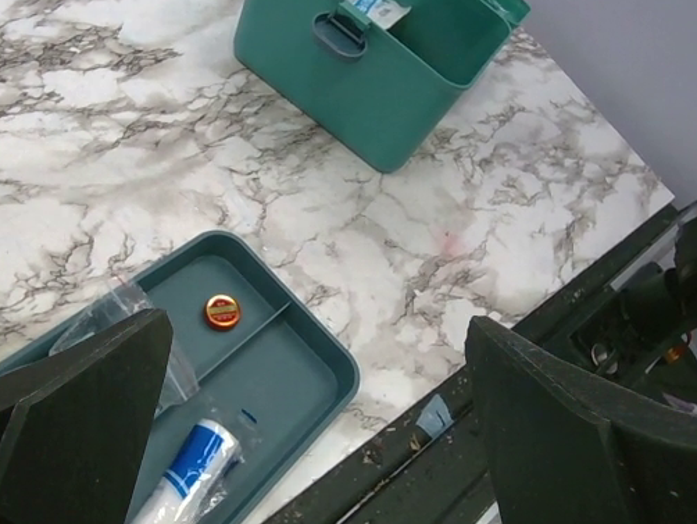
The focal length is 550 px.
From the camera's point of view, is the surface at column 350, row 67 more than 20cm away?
Yes

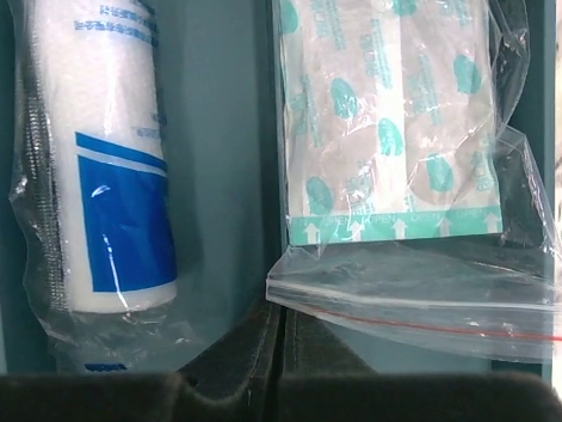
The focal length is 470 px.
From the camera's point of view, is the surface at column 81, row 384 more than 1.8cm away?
Yes

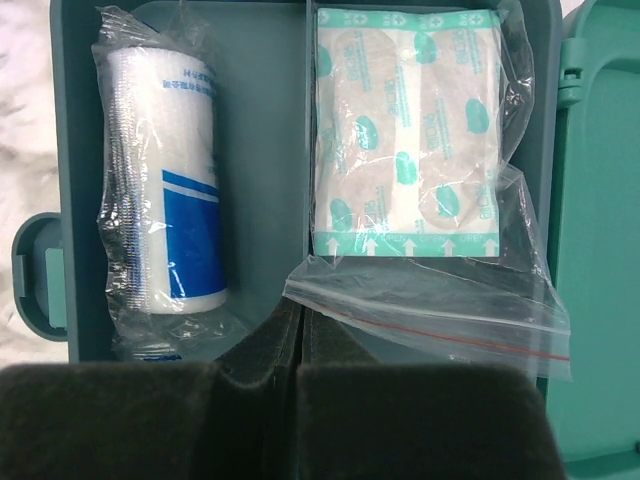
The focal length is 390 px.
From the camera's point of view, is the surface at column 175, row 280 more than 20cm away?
No

